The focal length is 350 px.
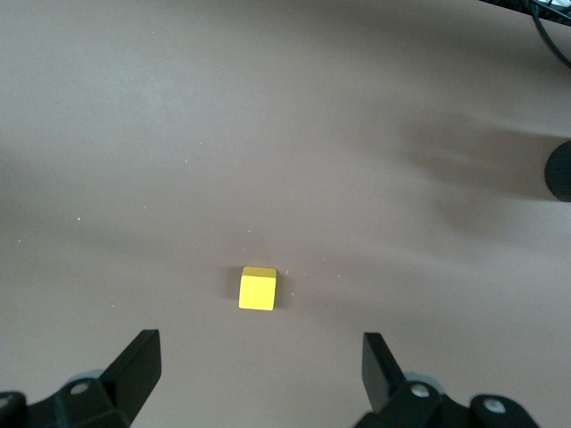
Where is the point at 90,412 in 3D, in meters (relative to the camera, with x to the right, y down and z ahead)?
(-0.055, 0.055, 0.095)

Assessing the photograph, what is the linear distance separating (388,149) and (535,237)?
272mm

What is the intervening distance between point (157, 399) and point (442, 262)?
1.703ft

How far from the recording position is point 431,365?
1.846ft

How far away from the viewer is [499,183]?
20.57 inches

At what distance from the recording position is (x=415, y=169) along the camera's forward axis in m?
0.521

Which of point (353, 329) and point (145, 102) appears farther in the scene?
point (353, 329)

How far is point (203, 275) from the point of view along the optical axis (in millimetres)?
544

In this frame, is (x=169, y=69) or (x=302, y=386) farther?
(x=302, y=386)

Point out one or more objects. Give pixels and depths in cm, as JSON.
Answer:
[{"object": "block", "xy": [258, 288], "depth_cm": 49.5}]

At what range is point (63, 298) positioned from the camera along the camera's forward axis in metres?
0.550

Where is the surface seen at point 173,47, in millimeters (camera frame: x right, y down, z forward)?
(-166, -245, 500)

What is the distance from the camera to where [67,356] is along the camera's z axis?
0.563 m

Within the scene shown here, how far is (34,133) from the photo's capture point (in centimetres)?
51.6

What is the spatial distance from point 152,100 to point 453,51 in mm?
448

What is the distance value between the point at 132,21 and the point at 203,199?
27.6 cm

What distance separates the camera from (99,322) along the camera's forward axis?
55.5cm

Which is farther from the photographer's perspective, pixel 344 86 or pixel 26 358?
pixel 26 358
